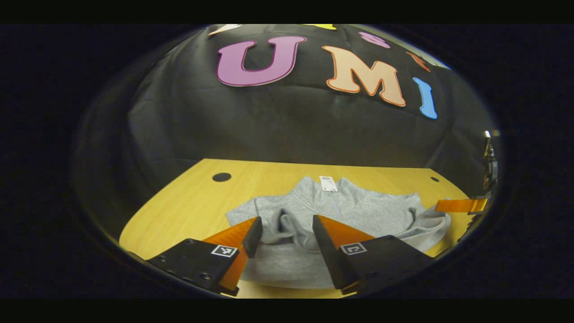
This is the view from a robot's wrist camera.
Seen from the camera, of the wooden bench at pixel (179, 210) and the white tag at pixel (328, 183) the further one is the white tag.
